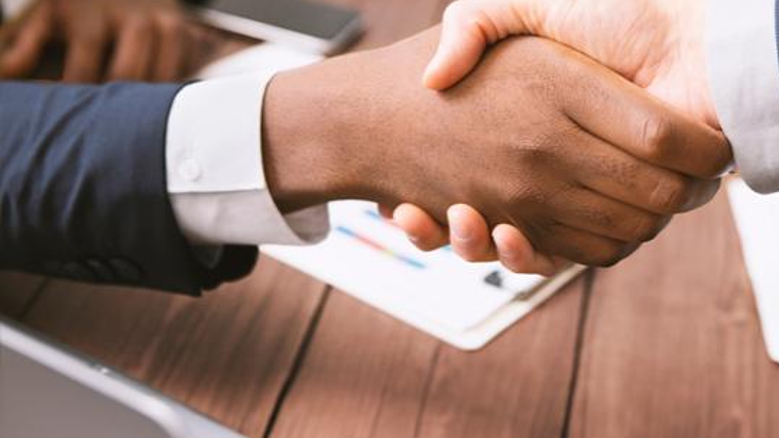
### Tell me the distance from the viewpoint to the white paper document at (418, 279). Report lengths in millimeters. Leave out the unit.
1054

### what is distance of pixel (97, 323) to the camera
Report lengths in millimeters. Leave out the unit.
1006

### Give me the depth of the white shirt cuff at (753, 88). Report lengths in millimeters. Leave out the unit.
1018

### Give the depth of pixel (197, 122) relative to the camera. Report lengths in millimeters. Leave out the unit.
1018

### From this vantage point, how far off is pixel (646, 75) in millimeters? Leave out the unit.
1078

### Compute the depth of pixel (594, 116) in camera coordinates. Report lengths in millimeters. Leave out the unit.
1011

